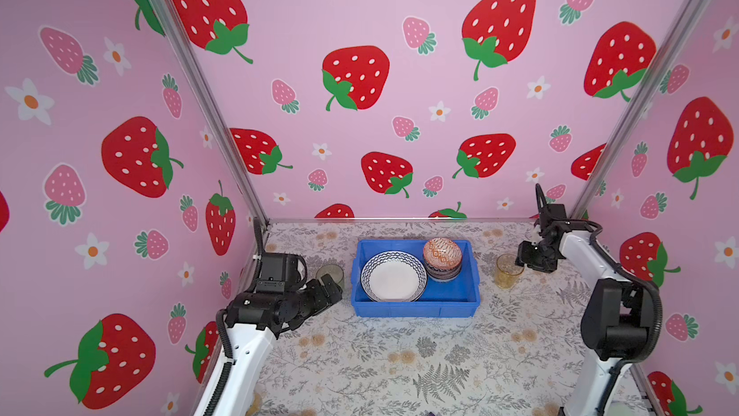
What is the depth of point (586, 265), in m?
0.628
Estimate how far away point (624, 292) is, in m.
0.566
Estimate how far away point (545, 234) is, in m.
0.768
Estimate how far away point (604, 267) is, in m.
0.588
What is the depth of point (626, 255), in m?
0.985
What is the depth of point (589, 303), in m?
0.578
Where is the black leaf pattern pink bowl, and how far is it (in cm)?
(445, 279), 99.4 cm
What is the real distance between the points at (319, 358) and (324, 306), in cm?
30.1
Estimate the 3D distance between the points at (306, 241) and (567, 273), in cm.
91.2
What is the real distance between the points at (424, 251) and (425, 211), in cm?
30.4
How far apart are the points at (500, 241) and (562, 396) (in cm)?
53.4
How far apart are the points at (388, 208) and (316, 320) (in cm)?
50.0
